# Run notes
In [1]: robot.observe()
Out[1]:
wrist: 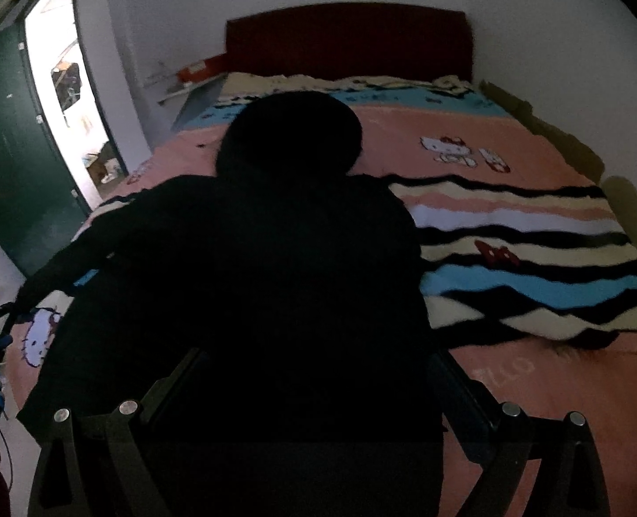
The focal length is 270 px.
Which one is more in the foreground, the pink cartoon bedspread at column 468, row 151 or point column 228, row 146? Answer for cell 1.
Pretty sure it's point column 228, row 146.

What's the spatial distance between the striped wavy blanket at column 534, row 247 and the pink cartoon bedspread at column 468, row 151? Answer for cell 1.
Somewhere around 393 mm.

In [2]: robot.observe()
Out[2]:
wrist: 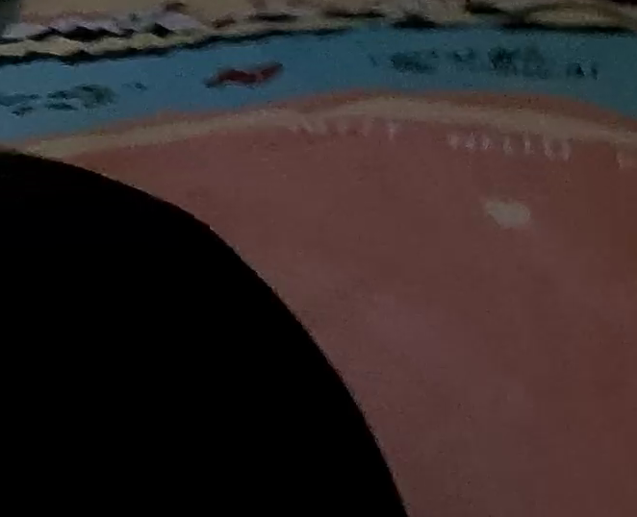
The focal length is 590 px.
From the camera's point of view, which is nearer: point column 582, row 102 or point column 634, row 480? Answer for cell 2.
Point column 634, row 480 is nearer.

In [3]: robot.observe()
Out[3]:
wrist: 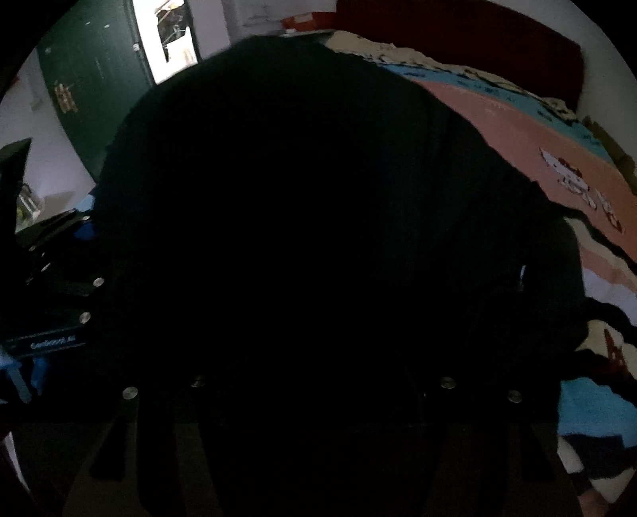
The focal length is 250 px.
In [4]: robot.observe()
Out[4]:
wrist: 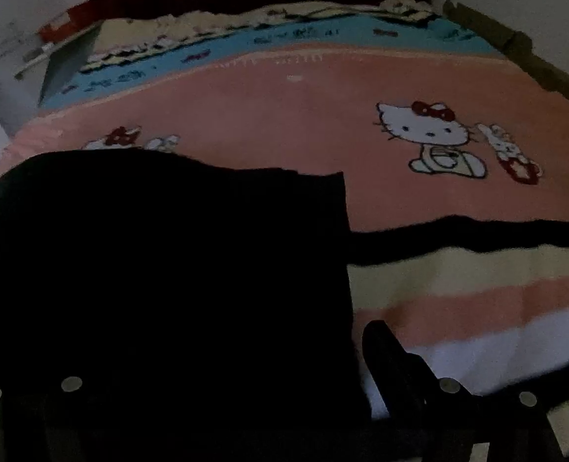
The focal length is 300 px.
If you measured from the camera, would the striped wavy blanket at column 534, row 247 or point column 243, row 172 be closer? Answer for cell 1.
The striped wavy blanket at column 534, row 247 is closer to the camera.

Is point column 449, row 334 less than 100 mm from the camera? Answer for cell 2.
no

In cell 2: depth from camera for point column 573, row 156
It's 482 mm away.

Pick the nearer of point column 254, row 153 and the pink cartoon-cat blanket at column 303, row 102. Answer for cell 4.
The closer one is point column 254, row 153.

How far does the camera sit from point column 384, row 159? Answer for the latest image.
It's roughly 365 mm from the lens.

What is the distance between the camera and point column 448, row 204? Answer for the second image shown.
Somewhere near 423 mm.

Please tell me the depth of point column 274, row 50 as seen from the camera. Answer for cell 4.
I'd estimate 679 mm.

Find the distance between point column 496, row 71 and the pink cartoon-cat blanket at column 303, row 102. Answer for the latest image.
Estimated: 520 mm.

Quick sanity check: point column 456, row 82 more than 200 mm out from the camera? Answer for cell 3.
yes

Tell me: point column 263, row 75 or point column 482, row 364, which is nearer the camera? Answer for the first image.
That's point column 482, row 364.

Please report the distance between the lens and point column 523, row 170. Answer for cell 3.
It's 293 mm away.

